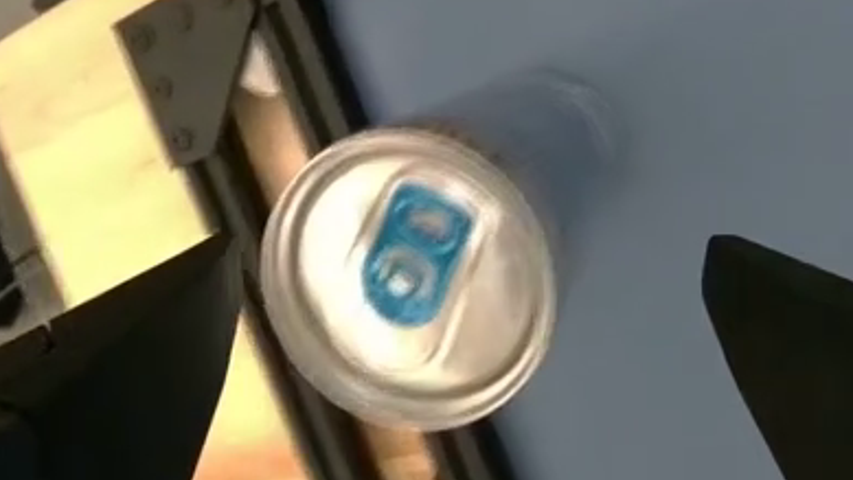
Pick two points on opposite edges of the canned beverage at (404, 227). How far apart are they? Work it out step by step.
Physical size ≈ 5.2 cm
Opposite edges: (290, 188), (557, 280)
Size in pixels = √((557 - 290)² + (280 - 188)²) = 282 px
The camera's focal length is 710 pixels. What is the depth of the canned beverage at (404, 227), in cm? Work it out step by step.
Distance from the camera = focal length · physical size / size in pixels = 710 · 5.2 / 282 = 13.1 cm
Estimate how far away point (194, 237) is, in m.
0.297
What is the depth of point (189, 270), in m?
0.091
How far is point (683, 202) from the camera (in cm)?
23.7
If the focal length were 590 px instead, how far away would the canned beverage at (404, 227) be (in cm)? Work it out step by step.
Distance from the camera = focal length · physical size / size in pixels = 590 · 5.2 / 282 = 10.9 cm
